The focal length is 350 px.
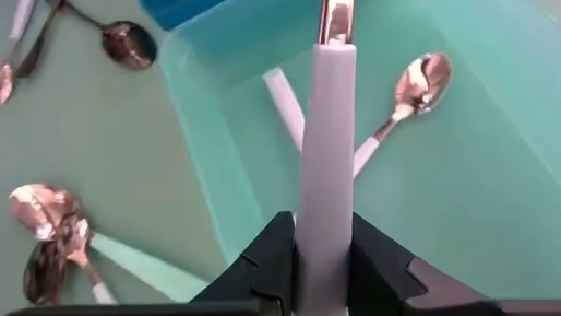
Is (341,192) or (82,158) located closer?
(341,192)

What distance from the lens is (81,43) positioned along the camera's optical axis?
34.4cm

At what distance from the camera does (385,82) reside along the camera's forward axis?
248 mm

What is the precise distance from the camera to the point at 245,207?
244mm

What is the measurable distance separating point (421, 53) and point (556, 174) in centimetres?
11.3

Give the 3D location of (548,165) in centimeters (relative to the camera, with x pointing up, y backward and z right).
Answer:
(-0.4, -20.2, 15.6)

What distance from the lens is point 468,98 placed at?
8.98 inches

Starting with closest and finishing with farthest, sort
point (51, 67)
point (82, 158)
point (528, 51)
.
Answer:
point (528, 51), point (82, 158), point (51, 67)

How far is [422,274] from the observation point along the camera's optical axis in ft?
0.21

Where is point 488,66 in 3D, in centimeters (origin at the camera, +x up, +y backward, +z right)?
(6.0, -23.2, 13.7)

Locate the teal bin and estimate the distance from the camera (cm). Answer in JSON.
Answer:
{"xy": [511, 195], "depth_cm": 20.2}

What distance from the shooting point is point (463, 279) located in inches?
7.63

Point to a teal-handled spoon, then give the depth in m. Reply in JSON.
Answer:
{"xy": [148, 266], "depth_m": 0.240}

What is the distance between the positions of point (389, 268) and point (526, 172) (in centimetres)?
18.4

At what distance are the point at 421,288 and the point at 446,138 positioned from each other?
185 millimetres

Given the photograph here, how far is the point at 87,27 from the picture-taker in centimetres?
34.9

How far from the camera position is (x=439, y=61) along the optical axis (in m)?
0.23

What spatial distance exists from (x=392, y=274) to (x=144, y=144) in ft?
0.84

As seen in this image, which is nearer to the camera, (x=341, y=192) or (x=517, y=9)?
(x=341, y=192)
